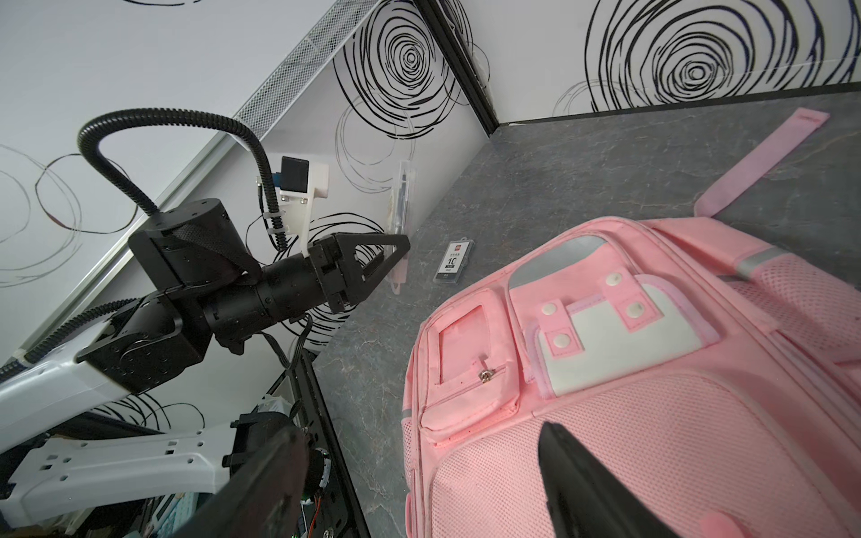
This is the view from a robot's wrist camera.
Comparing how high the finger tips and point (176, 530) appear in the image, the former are higher.
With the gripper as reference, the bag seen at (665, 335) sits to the right.
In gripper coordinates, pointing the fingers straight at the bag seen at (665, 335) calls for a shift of 6.9 inches to the right and 1.9 inches down.
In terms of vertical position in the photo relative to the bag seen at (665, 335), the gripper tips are further down.
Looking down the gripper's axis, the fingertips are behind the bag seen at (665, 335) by 4.1 inches.
